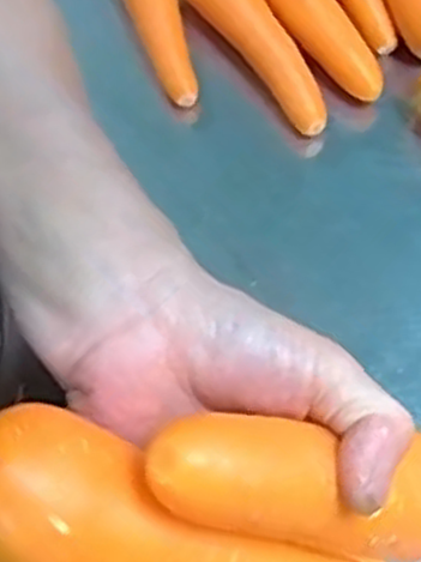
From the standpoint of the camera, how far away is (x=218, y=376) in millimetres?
292

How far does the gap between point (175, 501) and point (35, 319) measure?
8.7 cm

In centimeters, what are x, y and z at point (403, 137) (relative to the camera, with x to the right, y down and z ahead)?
(13.3, -9.9, 62.1)

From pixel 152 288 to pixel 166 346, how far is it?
0.020m

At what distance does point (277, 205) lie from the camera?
0.600 meters

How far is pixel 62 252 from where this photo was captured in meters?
0.299

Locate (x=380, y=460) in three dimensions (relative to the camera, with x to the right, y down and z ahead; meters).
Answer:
(0.051, 0.054, 0.273)

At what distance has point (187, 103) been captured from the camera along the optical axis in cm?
62.5

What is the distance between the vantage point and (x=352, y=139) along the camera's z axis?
0.625 metres

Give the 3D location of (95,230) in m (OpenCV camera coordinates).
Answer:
(-0.037, -0.017, 0.301)

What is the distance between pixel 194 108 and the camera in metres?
0.630

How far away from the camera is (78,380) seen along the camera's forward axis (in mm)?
294

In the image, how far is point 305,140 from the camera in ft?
2.075

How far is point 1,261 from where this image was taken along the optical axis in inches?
12.41
